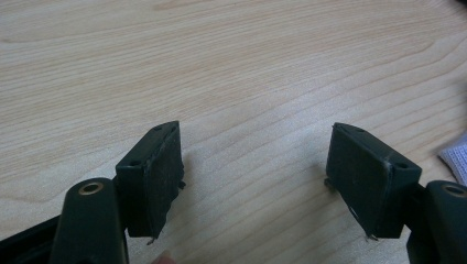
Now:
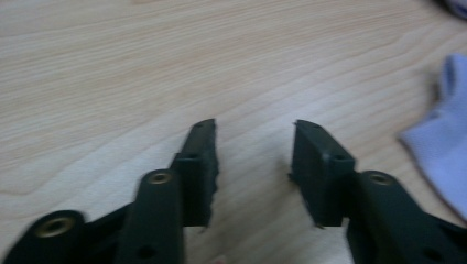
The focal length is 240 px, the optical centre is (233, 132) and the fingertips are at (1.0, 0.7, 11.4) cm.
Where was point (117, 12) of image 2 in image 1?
[138, 18]
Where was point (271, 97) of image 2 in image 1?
[298, 105]
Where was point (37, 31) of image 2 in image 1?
[60, 36]
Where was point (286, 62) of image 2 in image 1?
[313, 69]
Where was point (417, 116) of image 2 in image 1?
[456, 128]
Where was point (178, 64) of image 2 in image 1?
[201, 69]
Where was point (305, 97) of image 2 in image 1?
[333, 106]
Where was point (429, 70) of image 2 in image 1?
[464, 80]
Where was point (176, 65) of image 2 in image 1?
[198, 71]
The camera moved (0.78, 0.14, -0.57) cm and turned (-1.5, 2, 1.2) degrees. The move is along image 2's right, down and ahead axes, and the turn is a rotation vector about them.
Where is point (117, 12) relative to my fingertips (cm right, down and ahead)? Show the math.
In image 1: (138, 18)
Lens distortion: small
Without the rotation = (138, 18) rotated by (1.5, -2, -1.2) degrees = (124, 11)
Shift in x = 124 - 117 = 7 px, too small to triangulate
Depth by eye: about 15.4 cm
Right of the camera: about -7.6 cm
Down from the camera: about -7.8 cm
From the fingertips = (right, down, depth) - fingertips = (-7.6, -7.8, 15.4) - (1.0, 0.7, 11.4) = (-8.6, -8.5, 4.0) cm
Between the fingers? no
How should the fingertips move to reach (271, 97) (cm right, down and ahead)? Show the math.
In image 1: (298, 105)
Lens distortion: small
Without the rotation = (298, 105) rotated by (1.5, -2, -1.2) degrees = (289, 98)
Shift in x = 289 - 271 = 18 px
Pixels from centre = 289 - 233 = 56 px
Depth = (focal length * move right - pixels from centre * move ahead) / shift = (240 * 0.78 - 56 * (-0.57)) / 18 = (187.2 - (-31.92)) / 18 = 219.12 / 18 = 12.2 cm
Right of the camera = (x - centre x) * depth / focal length = (271 - 233) * 12.2 / 240 = 1.9 cm
Down from the camera = (y - centre y) * depth / focal length = (97 - 132) * 12.2 / 240 = -1.8 cm
From the fingertips = (right, down, depth) - fingertips = (1.9, -1.8, 12.2) - (1.0, 0.7, 11.4) = (0.9, -2.5, 0.8) cm
Between the fingers? no
